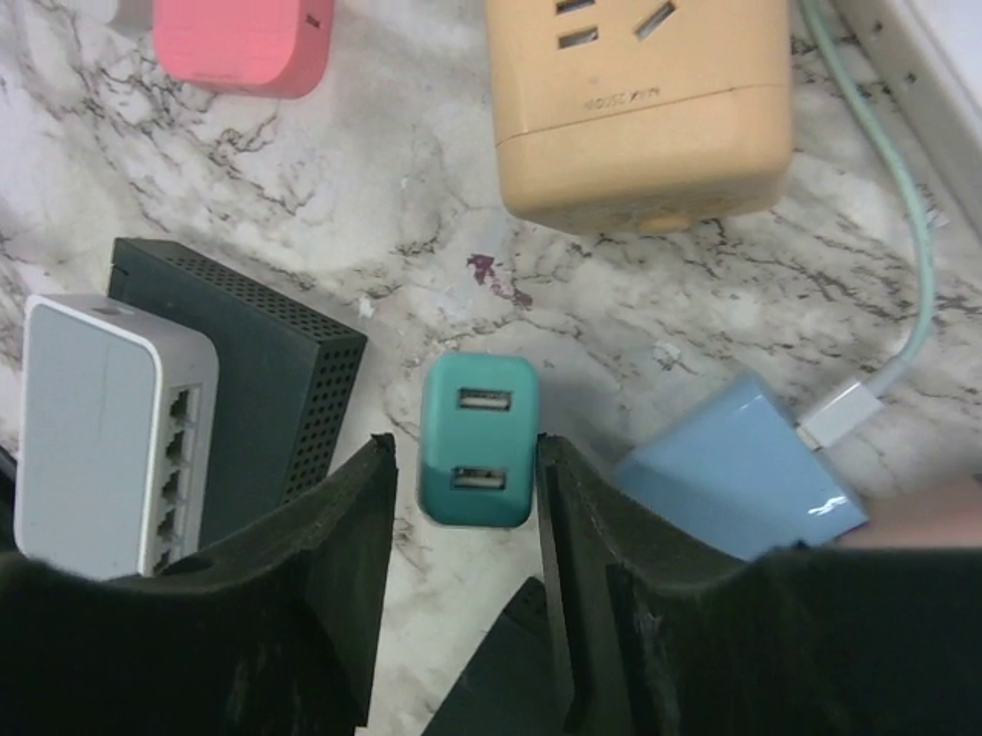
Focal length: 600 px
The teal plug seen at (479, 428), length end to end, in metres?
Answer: Maybe 0.038 metres.
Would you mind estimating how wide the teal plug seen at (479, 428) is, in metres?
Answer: Around 0.026 metres across.
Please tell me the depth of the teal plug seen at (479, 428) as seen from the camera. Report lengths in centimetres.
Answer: Estimated at 13.6 centimetres.
